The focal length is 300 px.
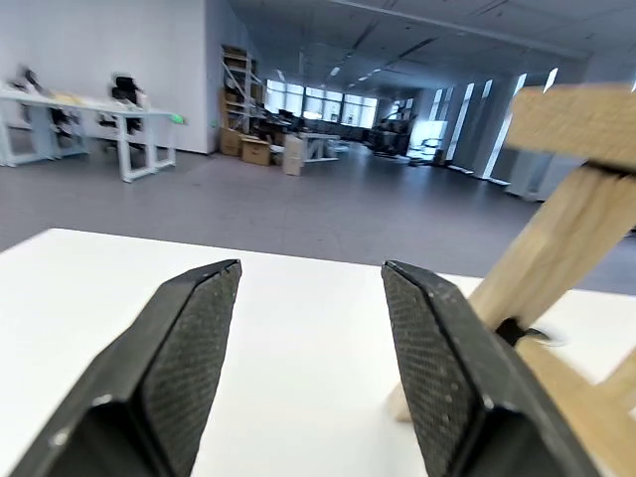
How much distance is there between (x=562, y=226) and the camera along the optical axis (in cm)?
14.8

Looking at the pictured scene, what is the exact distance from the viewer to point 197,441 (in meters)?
0.068

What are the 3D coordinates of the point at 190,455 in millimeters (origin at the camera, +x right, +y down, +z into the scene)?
(-27, 43, 64)

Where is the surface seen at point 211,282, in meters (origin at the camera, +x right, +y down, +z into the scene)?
(-0.028, 0.007, 0.078)

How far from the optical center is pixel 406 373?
0.256ft

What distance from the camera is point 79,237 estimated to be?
0.455 meters

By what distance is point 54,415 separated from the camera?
4.8cm

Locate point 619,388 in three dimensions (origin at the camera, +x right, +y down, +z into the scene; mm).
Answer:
(240, 107, 236)

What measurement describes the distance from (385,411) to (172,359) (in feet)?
0.801

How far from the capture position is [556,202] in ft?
0.499

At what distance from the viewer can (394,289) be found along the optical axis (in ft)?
0.292

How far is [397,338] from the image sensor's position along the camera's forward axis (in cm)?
8.6

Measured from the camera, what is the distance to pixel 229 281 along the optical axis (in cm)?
9.2
